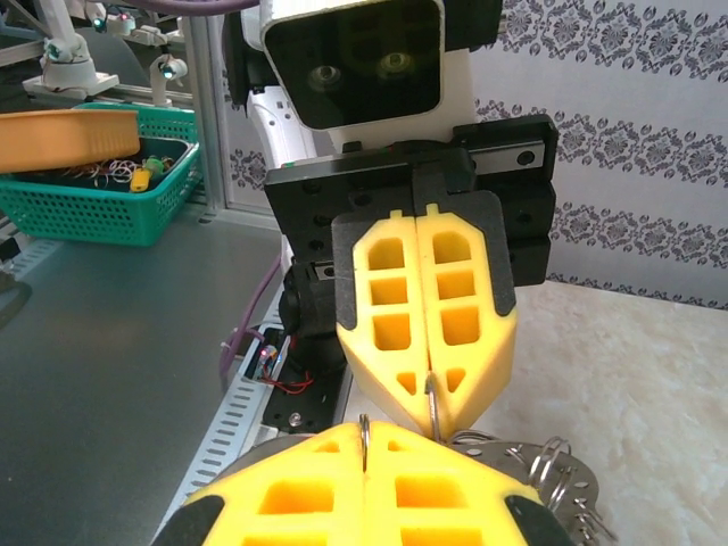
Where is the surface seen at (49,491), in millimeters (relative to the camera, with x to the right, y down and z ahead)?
(-272, 185, 382)

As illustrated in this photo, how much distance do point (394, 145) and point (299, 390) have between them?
0.377 meters

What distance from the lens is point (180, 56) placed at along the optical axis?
107.4 cm

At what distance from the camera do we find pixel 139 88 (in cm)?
115.3

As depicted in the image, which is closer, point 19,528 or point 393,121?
point 393,121

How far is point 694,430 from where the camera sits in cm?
50.4

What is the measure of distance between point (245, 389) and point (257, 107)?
300 mm

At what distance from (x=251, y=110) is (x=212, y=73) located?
9.48 inches

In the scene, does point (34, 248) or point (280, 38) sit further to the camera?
point (34, 248)

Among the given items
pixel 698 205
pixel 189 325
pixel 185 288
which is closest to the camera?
pixel 189 325

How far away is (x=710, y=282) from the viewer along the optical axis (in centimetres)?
74.2

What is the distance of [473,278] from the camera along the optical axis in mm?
126

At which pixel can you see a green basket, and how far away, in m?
(102, 193), 0.573 m

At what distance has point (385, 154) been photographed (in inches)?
6.01

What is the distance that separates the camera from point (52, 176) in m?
0.592

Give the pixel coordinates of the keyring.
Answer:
[535,472]

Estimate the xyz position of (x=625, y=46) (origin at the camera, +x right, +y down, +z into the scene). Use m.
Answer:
(0.331, -0.294, 0.561)

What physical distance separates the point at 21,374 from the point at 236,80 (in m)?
0.386

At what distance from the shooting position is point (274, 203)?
15.8 centimetres
